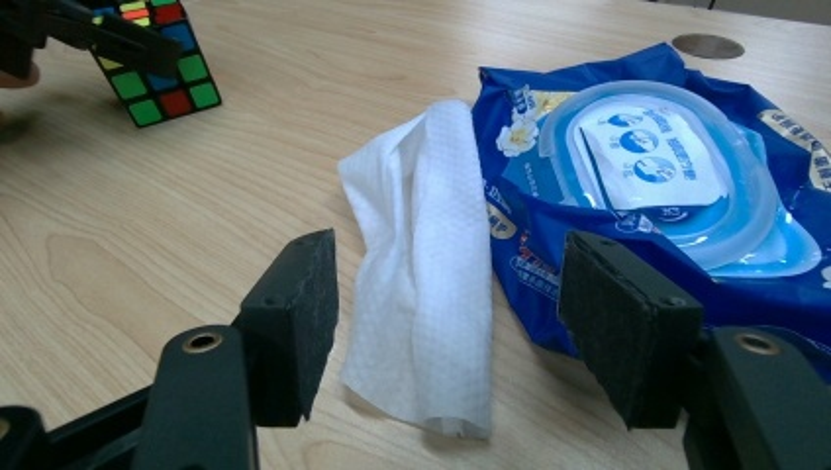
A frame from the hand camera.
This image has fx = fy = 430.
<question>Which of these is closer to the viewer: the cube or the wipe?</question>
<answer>wipe</answer>
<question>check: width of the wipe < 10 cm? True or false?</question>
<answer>True</answer>
